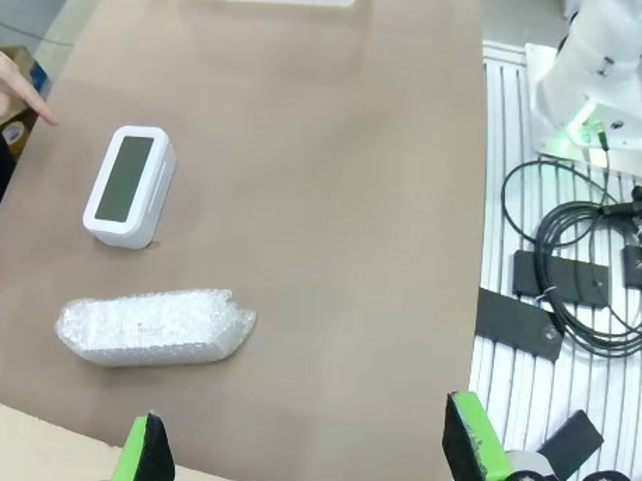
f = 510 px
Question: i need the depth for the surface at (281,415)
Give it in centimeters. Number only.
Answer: 47.0

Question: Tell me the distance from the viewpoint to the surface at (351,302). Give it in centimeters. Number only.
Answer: 51.3

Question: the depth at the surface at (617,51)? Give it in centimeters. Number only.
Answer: 58.0

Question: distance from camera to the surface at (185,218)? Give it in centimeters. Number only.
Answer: 55.5

